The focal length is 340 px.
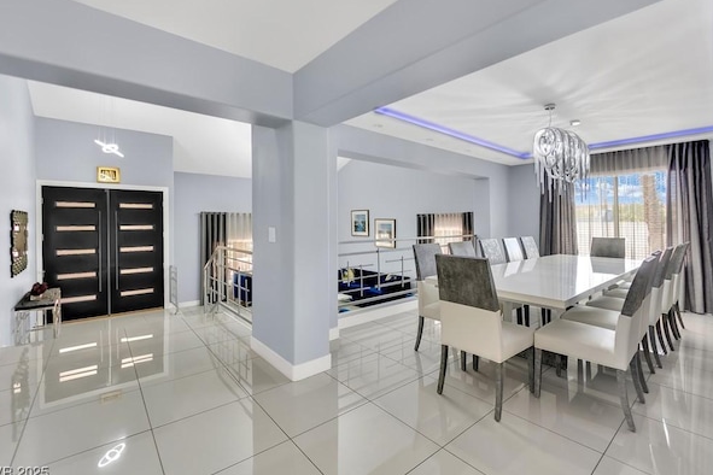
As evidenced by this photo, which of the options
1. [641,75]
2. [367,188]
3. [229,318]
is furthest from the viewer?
[367,188]

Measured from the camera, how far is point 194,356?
10.9 feet

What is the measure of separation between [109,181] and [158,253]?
1.24 metres

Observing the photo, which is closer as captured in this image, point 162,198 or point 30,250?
point 30,250

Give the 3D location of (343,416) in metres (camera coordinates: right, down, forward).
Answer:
(-0.08, 1.18, 2.25)

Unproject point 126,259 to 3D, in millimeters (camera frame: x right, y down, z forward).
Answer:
(-3447, 328, 5166)

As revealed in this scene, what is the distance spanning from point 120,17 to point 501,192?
584 cm

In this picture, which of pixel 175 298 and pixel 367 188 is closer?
pixel 175 298

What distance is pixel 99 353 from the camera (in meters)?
3.45

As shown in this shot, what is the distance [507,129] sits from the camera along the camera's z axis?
414 centimetres

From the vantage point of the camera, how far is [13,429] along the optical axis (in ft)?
7.02

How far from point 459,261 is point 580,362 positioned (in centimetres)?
170

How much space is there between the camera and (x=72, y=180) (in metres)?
4.71

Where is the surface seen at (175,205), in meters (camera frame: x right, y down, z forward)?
(-3.44, -0.62, 6.52)

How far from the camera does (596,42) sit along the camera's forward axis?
2.17 metres

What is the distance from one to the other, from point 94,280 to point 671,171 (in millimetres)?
8299

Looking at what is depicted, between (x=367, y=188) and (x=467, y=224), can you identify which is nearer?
(x=467, y=224)

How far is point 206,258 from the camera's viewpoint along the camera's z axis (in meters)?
6.78

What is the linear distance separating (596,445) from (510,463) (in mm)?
552

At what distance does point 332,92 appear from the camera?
2.34m

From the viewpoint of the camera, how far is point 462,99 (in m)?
3.19

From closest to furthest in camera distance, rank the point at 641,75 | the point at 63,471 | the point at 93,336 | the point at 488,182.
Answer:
1. the point at 63,471
2. the point at 641,75
3. the point at 93,336
4. the point at 488,182

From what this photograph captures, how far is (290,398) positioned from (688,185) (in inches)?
224
